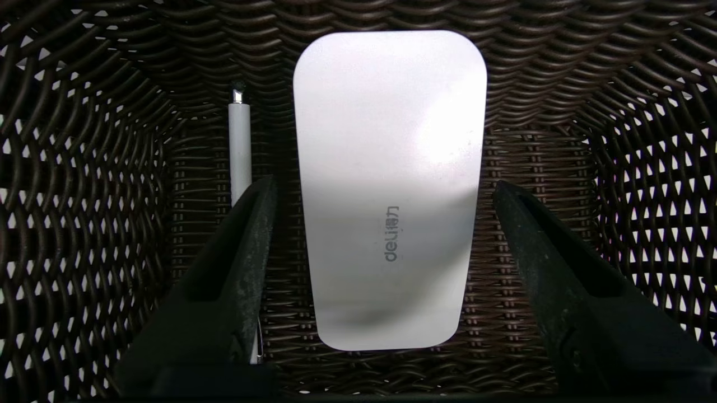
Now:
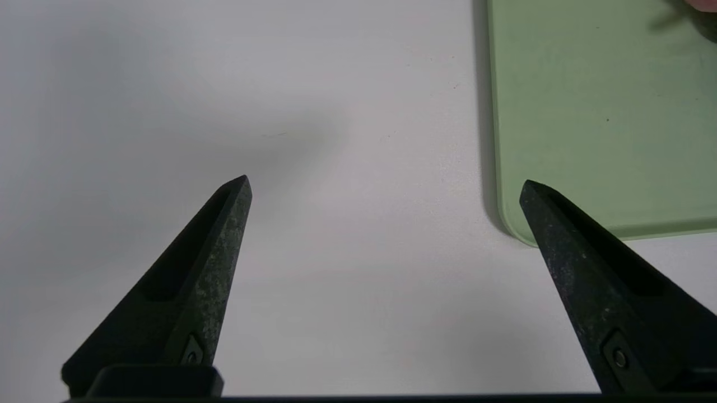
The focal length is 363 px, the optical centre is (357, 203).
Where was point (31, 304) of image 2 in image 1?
out of view
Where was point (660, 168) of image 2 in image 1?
out of view
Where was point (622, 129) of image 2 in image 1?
out of view
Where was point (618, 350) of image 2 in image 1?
on the gripper
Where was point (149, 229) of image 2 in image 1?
out of view
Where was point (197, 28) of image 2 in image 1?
out of view
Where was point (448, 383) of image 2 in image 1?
out of view
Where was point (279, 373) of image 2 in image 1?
out of view
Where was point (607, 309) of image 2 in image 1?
on the gripper
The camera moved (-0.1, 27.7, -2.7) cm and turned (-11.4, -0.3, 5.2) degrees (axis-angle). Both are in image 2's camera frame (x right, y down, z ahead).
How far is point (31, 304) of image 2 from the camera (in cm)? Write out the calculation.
In image 1: out of view, so can't triangulate
Depth ≈ 24.5 cm
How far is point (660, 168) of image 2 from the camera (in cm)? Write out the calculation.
In image 1: out of view, so can't triangulate
Depth ≈ 26.3 cm
